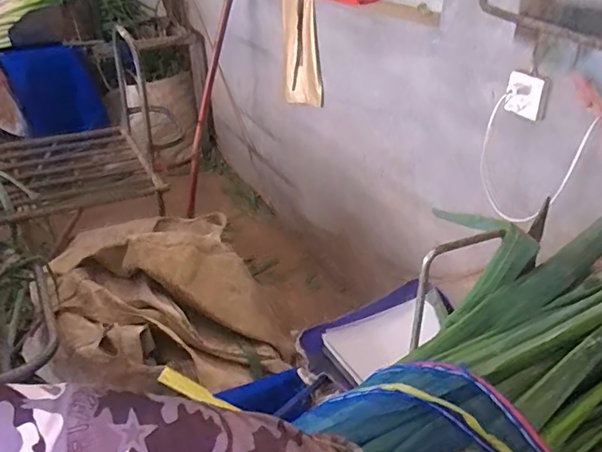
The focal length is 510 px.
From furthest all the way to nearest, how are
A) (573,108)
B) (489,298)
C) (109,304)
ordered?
(109,304) > (573,108) > (489,298)

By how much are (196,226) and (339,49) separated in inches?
43.71

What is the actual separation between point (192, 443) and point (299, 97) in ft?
6.16

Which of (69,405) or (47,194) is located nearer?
(69,405)

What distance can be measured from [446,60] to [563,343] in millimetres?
1010

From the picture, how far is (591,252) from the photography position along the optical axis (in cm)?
56.3

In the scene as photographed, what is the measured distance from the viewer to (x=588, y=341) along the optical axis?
431 millimetres

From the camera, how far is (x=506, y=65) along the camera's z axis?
1.19 metres

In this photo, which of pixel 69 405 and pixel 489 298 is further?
pixel 489 298

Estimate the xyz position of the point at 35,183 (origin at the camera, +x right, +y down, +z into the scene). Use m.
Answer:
(-1.362, -0.219, 2.632)

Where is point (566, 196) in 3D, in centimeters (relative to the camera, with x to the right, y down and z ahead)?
(55.0, -6.0, 106.3)

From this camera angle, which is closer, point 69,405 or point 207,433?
point 69,405

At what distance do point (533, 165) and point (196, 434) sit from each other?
1076 millimetres

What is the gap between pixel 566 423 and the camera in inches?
16.06

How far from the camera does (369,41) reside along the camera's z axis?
5.332 feet

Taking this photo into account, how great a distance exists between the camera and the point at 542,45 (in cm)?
42.5

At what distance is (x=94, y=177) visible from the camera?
2659 millimetres

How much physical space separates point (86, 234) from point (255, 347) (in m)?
1.09

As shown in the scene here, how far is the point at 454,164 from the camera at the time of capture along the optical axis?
58.31 inches

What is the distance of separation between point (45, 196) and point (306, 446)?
8.269 feet

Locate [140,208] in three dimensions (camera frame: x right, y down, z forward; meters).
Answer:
(-0.775, -0.086, 2.470)

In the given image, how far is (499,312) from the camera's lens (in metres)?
0.54

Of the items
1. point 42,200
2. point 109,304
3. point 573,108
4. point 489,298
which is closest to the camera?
point 489,298
